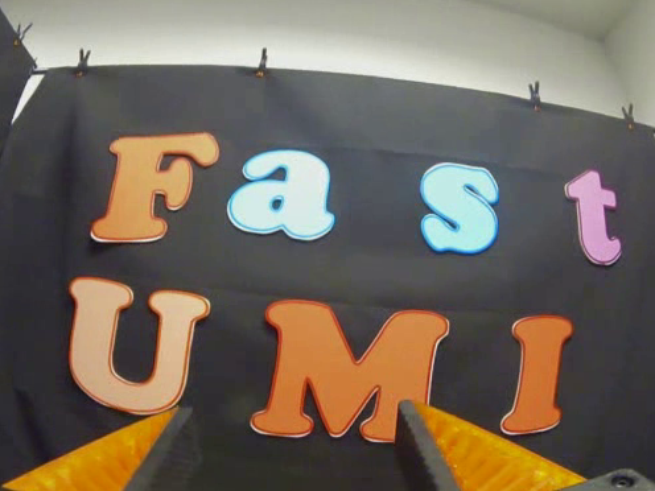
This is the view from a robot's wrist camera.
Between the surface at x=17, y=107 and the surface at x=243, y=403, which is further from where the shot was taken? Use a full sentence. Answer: Comparing how far the surface at x=243, y=403 and the surface at x=17, y=107 are from the camera, the farther is the surface at x=17, y=107.
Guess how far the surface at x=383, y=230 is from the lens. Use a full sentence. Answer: Seen from the camera, the surface at x=383, y=230 lies at a depth of 81.0 cm.
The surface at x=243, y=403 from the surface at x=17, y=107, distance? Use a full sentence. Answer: The surface at x=243, y=403 and the surface at x=17, y=107 are 105.0 cm apart.
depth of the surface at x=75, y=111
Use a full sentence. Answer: The scene depth at the surface at x=75, y=111 is 89.5 cm.
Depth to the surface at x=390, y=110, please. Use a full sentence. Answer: The distance between the lens and the surface at x=390, y=110 is 91.7 cm.
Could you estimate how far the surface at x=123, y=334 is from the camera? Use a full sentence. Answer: The range from the camera to the surface at x=123, y=334 is 73.9 cm.
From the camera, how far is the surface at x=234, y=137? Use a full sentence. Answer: From the lens, the surface at x=234, y=137 is about 88.4 cm away.
